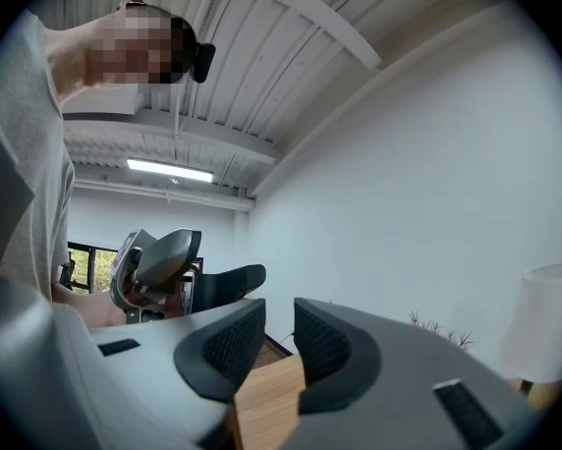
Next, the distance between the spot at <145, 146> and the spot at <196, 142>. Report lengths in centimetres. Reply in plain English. In the real scene, the spot at <145, 146> and the spot at <196, 142> are separated by 118.6 cm, point to point.
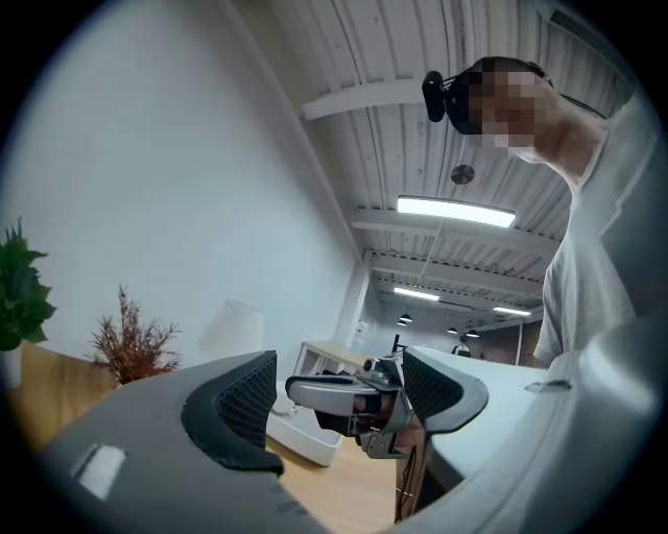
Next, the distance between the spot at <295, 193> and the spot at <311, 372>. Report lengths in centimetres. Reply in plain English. In the real scene, the spot at <295, 193> and the spot at <311, 372> are separated by 262.2 cm, point to point.
